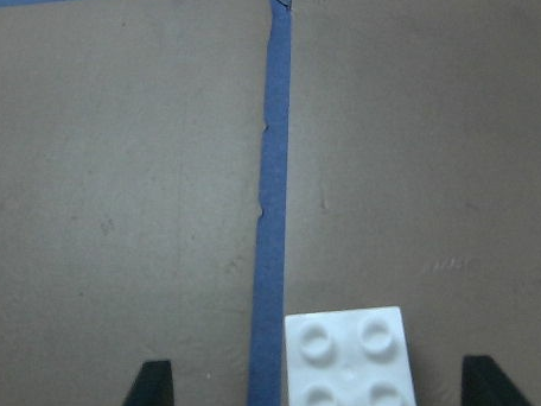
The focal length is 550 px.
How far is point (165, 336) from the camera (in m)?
0.18
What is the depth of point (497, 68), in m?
0.21
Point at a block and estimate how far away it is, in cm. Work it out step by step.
Pixel: (349, 373)
Edges: (289, 383), (410, 374)
Size in pixels = √((410 - 289)² + (383 - 374)²) = 121 px
Physical size ≈ 3.1 cm
Depth = focal length × physical size / size in pixels = 550 × 3.1 / 121 = 14.1 cm
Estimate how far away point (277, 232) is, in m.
0.19
